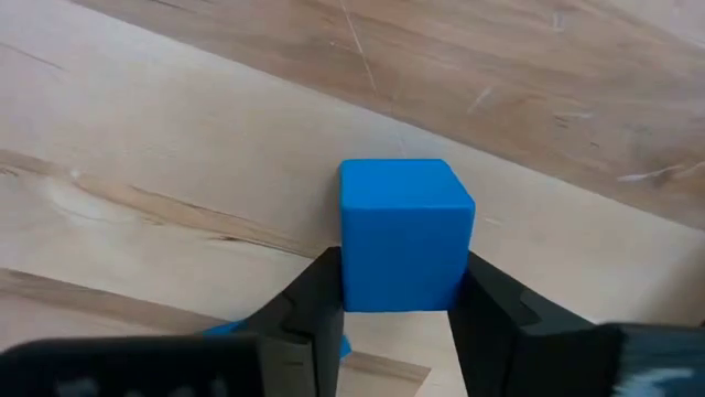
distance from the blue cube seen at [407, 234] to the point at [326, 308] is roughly 2.4 cm
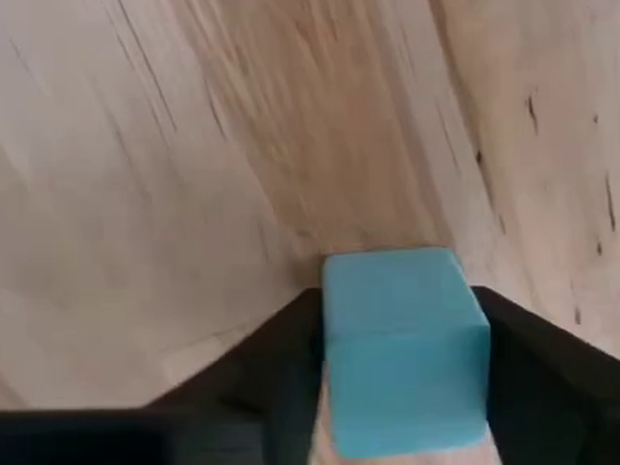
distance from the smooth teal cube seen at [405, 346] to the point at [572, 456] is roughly 3.1 cm
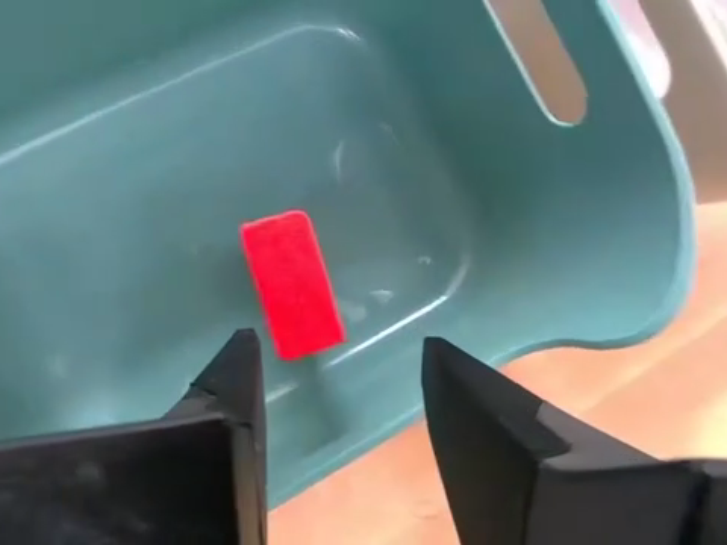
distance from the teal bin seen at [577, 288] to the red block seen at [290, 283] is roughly 7.5 cm
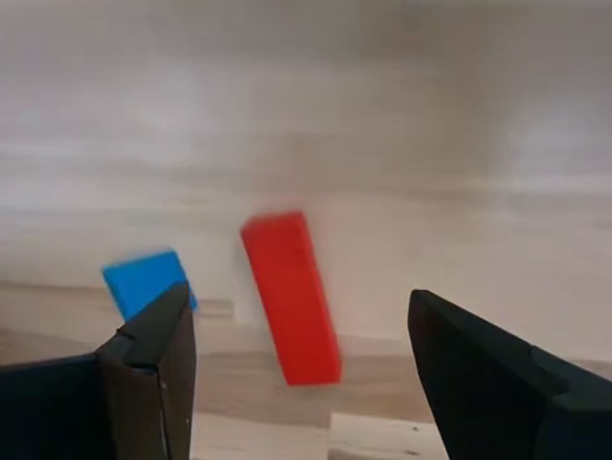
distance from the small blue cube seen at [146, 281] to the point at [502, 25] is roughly 17.2 cm
